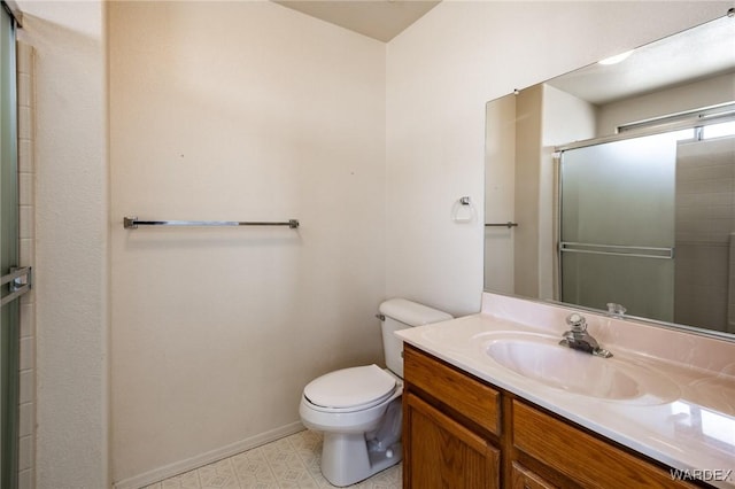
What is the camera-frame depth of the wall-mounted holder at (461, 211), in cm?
166.1
